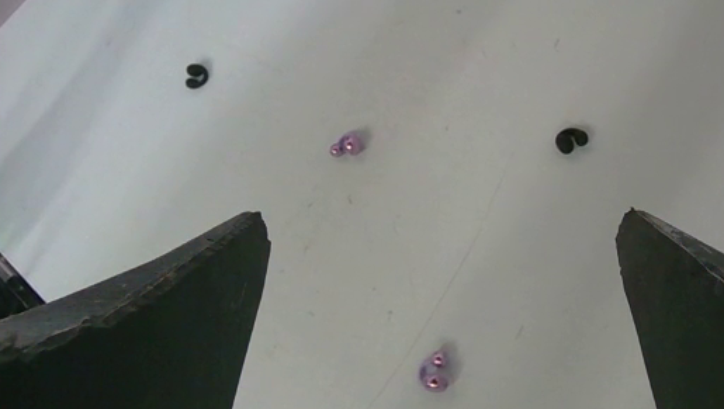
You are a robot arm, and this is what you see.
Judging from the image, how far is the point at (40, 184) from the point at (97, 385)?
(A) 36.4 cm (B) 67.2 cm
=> B
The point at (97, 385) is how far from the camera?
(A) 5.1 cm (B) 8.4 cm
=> B
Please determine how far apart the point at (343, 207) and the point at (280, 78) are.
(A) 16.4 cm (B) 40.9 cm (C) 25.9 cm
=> A
